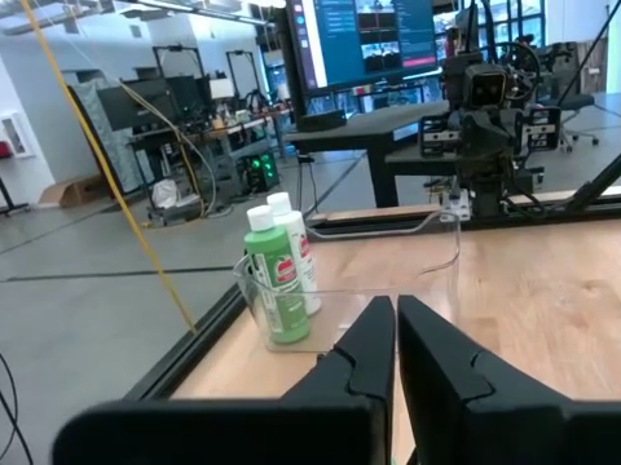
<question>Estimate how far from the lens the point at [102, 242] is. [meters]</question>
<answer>approximately 4.24 m</answer>
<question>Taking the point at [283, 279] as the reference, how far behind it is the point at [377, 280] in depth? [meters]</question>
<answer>approximately 0.13 m</answer>
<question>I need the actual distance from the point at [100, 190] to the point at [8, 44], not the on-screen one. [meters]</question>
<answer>approximately 1.87 m</answer>
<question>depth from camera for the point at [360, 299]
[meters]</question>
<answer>approximately 0.44 m</answer>
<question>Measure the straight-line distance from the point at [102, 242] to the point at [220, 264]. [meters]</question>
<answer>approximately 1.79 m</answer>
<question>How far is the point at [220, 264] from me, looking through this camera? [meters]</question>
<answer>approximately 3.07 m</answer>
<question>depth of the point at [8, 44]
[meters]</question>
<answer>approximately 5.18 m</answer>
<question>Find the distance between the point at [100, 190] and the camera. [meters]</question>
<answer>approximately 5.77 m</answer>
